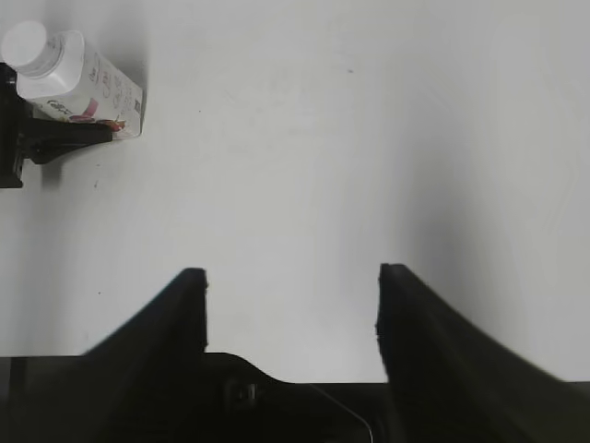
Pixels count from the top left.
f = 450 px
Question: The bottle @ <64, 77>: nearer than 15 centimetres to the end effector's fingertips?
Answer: no

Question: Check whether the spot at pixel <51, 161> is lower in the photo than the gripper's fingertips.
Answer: no

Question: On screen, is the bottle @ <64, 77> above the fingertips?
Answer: yes

